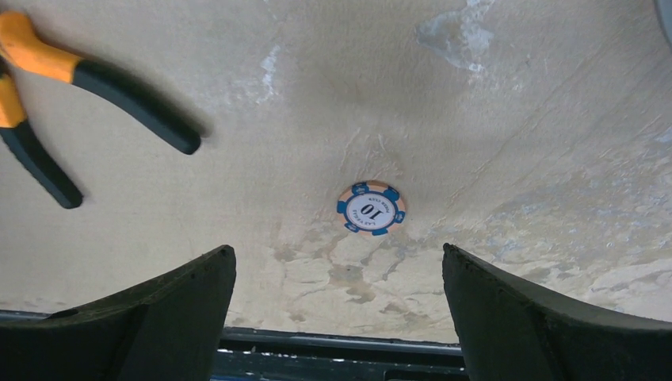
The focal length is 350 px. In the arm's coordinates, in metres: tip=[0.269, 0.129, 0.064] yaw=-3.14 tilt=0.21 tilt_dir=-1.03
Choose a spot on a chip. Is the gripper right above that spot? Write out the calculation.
Chip: pixel (372, 208)
Going straight down, the gripper lands at: (349, 184)
Error right in the picture ≈ 0.013 m
Error up in the picture ≈ -0.015 m
Picture right, in the arm's axes = (cos(yaw), sin(yaw)) = (cos(-3.14), sin(-3.14)) = (-1.000, -0.002)
Picture up, in the arm's axes = (-sin(yaw), cos(yaw)) = (0.002, -1.000)
Move = error right × picture right + error up × picture up = 0.013 × (-1.000, -0.002) + (-0.015) × (0.002, -1.000) = (-0.013, 0.015) m
New position = tip + move = (0.269, 0.129) + (-0.013, 0.015) = (0.256, 0.144) m
Length of the move = √((-0.013)² + 0.015²) = 0.01985 m
Lined up (within 0.02 m)? 0.01985 < 0.02, so yes
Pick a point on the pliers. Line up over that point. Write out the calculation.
Pliers: pixel (43, 59)
Going straight down, the gripper lands at: (349, 184)
Error right in the picture ≈ -0.132 m
Error up in the picture ≈ 0.068 m
Picture right, in the arm's axes = (cos(yaw), sin(yaw)) = (cos(-3.14), sin(-3.14)) = (-1.000, -0.002)
Picture up, in the arm's axes = (-sin(yaw), cos(yaw)) = (0.002, -1.000)
Move = error right × picture right + error up × picture up = -0.132 × (-1.000, -0.002) + 0.068 × (0.002, -1.000) = (0.132, -0.068) m
New position = tip + move = (0.269, 0.129) + (0.132, -0.068) = (0.401, 0.061) m
Length of the move = √(0.132² + (-0.068)²) = 0.148 m
Lined up already (within 0.02 m)? 0.148 ≥ 0.02, so no
